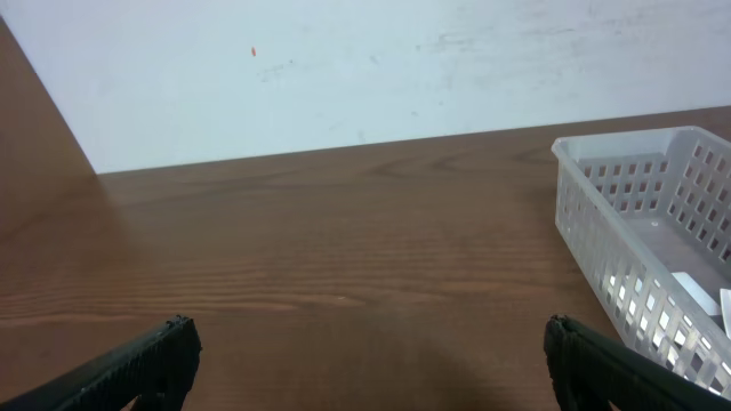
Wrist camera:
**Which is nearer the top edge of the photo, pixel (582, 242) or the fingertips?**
pixel (582, 242)

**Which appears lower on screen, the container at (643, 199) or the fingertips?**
the fingertips

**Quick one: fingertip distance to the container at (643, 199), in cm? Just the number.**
38.0

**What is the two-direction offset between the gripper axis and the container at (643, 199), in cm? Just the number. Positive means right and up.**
26.9, -8.0

